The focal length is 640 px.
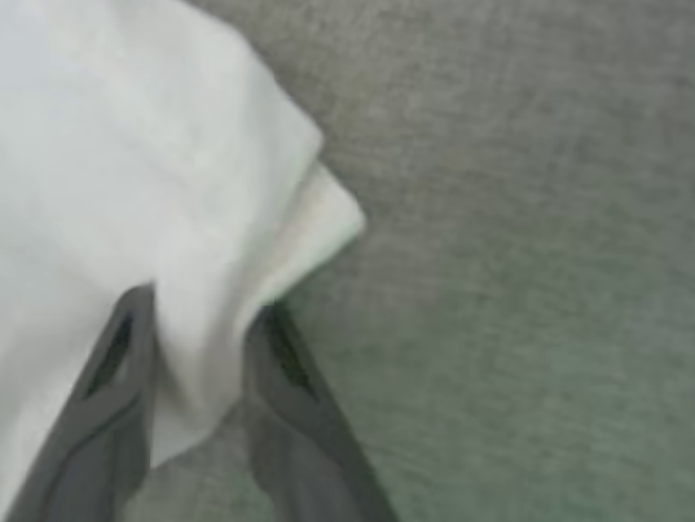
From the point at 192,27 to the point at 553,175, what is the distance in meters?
0.053

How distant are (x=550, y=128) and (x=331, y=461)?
5.6 cm

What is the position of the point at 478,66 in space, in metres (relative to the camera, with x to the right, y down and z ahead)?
(0.017, -0.027, 0.095)

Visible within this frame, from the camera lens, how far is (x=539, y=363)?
97mm

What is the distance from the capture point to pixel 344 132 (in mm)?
94

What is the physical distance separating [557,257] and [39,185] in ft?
0.246

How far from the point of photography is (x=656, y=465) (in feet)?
0.324

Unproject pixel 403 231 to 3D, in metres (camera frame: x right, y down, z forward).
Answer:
(0.007, -0.004, 0.095)

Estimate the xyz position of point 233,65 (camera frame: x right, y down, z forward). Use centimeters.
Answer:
(-1.5, -2.6, 8.3)

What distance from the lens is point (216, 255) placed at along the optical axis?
86 mm

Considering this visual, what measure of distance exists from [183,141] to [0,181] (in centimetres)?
3.1

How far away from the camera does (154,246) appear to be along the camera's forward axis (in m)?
0.089

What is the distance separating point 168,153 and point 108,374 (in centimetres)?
3.1

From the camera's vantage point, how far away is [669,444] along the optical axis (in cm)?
9.9

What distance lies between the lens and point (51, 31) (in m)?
0.080

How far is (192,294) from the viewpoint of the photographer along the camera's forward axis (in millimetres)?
87

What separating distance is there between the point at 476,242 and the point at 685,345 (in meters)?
0.031

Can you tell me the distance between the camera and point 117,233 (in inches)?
3.52
